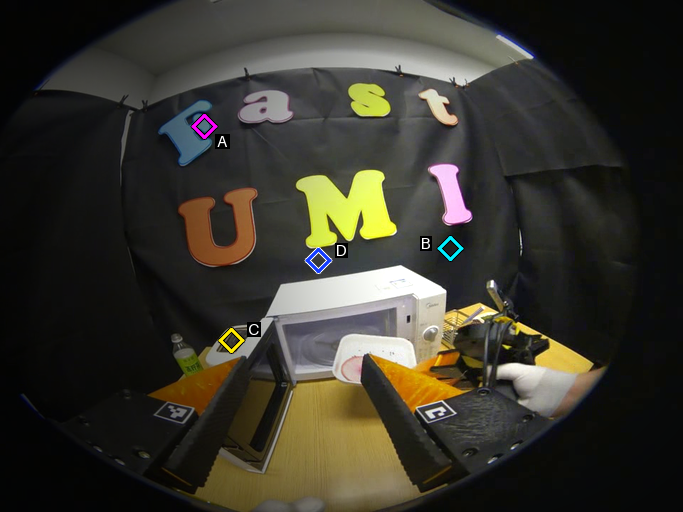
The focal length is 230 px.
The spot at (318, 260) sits 76.9 cm from the camera.
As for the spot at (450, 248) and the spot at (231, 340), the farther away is the spot at (450, 248).
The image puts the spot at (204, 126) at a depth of 62.6 cm.
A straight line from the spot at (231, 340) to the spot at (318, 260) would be 41.5 cm long.
